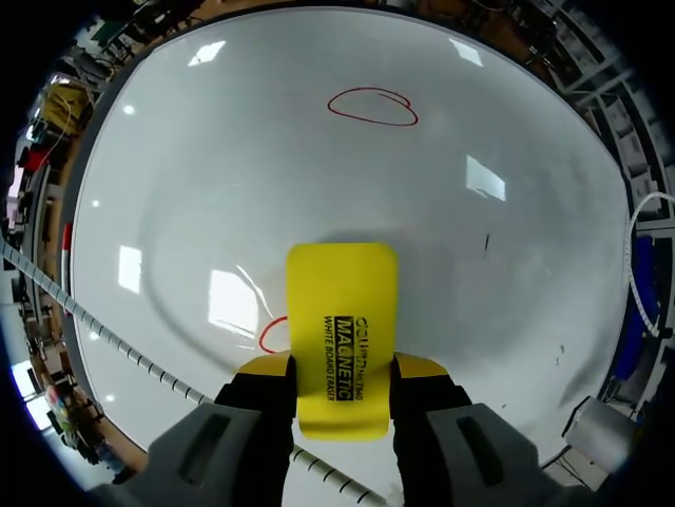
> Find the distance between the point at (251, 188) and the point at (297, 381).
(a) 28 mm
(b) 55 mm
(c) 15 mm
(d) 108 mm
d
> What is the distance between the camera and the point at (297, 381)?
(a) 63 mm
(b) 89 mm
b
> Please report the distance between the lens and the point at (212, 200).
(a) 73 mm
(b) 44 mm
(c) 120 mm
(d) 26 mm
c
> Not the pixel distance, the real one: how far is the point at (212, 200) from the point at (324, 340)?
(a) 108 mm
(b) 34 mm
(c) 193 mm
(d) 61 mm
a
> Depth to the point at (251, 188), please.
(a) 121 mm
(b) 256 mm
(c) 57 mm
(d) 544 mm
a
